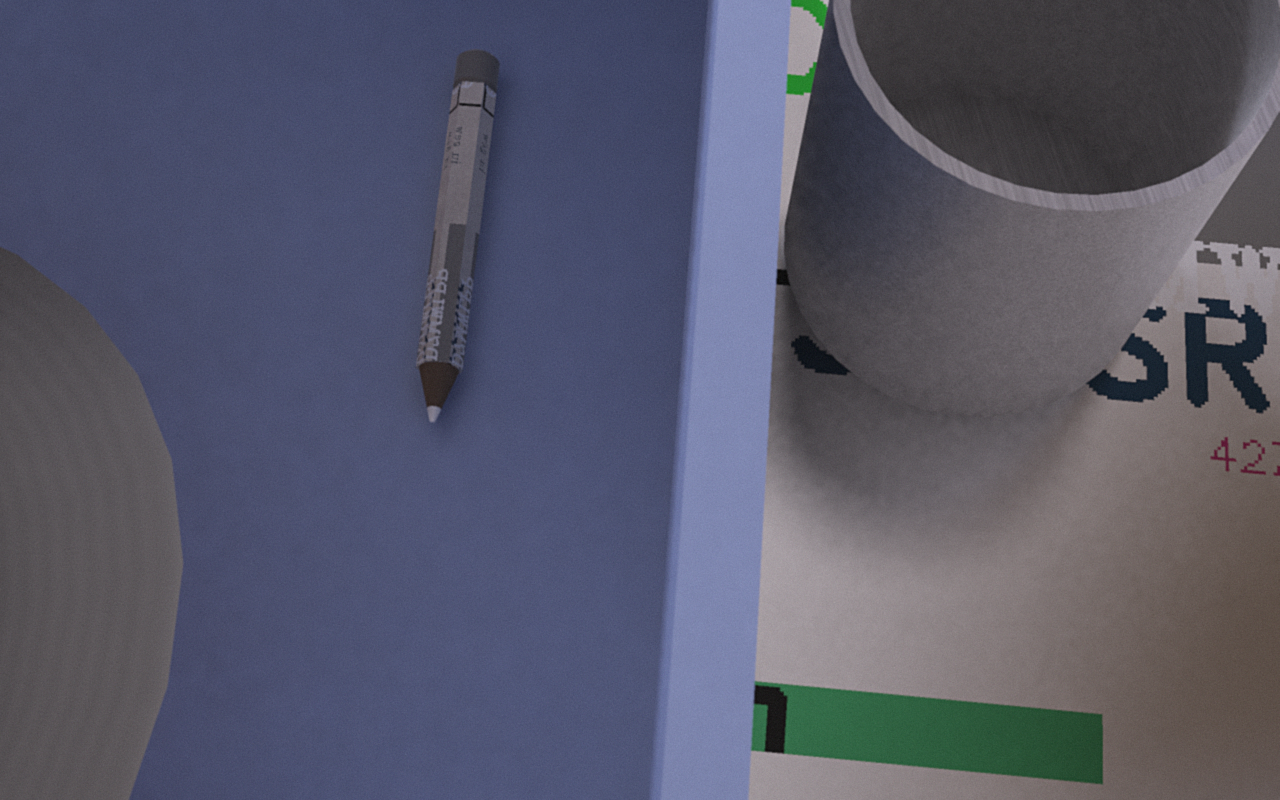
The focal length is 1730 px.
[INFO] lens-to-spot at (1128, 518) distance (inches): 14.2
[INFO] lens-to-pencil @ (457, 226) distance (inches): 14.5
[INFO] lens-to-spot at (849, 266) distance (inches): 13.3
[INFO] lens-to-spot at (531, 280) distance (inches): 14.8
